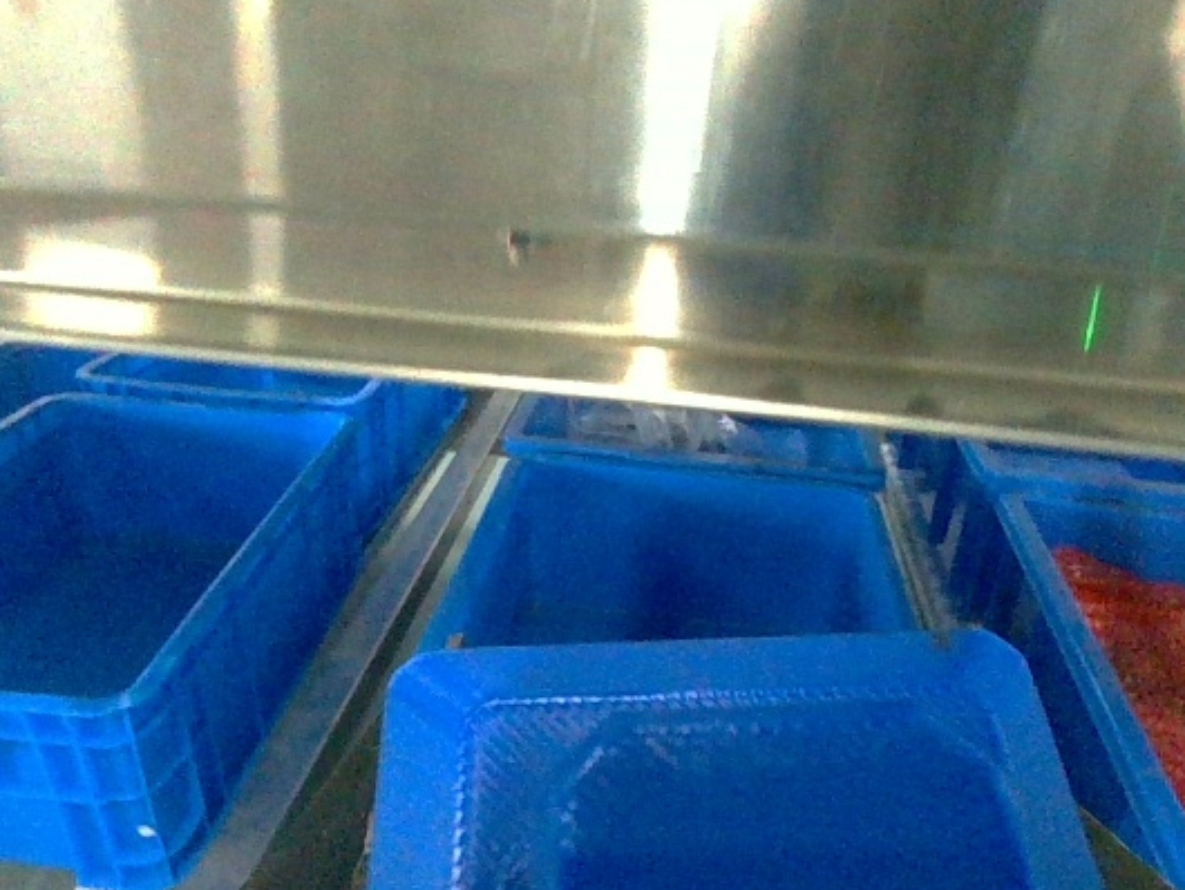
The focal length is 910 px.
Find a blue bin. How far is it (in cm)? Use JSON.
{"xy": [743, 819], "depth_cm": 6.4}
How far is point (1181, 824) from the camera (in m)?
0.46
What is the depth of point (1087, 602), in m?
0.75
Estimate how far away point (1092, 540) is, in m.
0.79
